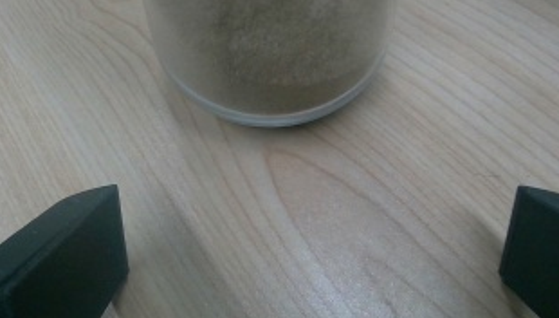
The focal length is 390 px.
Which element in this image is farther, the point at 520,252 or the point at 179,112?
the point at 179,112

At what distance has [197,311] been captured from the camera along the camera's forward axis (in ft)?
0.251

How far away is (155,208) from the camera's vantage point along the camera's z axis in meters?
0.087

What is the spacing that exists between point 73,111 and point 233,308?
0.065 m

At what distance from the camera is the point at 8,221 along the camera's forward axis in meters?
0.086

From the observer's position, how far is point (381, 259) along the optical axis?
0.267 feet

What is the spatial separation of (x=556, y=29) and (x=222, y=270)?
4.42 inches

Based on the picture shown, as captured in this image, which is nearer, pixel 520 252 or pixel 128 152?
pixel 520 252

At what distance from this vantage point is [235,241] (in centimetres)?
8.4

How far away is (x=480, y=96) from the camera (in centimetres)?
10.1

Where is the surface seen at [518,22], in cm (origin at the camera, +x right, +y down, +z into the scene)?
(6.8, -3.9, 11.3)

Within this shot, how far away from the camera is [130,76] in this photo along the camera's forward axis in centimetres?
10.6

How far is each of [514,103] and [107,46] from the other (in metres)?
0.110

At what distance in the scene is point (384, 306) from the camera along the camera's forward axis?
77 mm

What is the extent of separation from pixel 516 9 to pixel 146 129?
0.110 metres

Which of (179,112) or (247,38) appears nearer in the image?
(247,38)

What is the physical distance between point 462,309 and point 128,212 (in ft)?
0.239

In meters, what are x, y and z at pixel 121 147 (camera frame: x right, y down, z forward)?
(-0.038, -0.003, 0.095)

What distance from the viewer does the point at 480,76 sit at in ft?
0.341

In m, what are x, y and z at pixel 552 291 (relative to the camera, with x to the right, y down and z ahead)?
(0.044, 0.021, 0.062)

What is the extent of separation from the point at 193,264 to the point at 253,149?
0.030 metres
